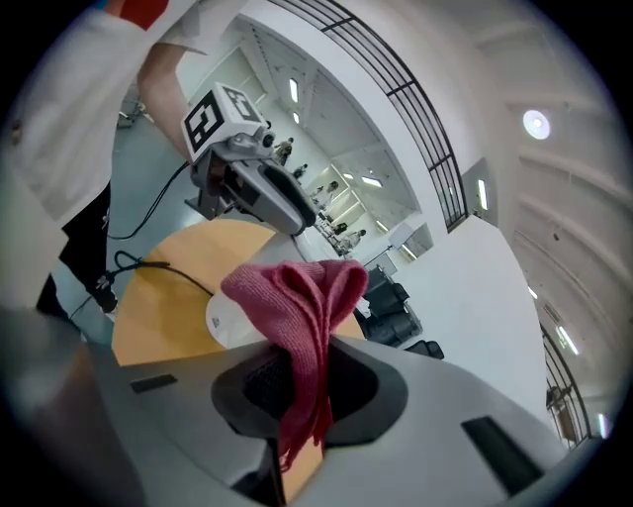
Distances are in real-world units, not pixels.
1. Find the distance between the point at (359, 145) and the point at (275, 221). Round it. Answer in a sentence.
The estimated distance from the point at (275, 221) to the point at (359, 145) is 4.20 m.
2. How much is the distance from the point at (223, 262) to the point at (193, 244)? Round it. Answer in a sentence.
The vector from the point at (223, 262) to the point at (193, 244) has a length of 0.10 m.
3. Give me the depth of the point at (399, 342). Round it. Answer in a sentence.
Along the camera's viewing axis, the point at (399, 342) is 1.85 m out.
